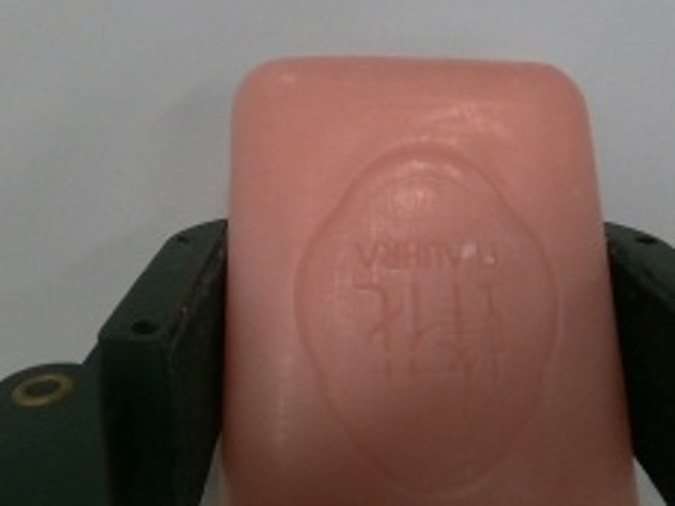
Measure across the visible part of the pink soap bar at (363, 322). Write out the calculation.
True span: about 4.8 cm
Edges: (229, 322), (611, 322)
Span in pixels = 611 - 229 = 382 px
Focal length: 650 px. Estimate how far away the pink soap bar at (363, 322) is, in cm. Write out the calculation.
Distance from the camera = focal length * true span / span in pixels = 650 * 4.8 / 382 = 8.2 cm
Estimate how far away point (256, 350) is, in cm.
7.8
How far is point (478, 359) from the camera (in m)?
0.077
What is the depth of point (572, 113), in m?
0.088
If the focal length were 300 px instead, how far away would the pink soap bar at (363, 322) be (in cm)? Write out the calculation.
Distance from the camera = focal length * true span / span in pixels = 300 * 4.8 / 382 = 3.8 cm
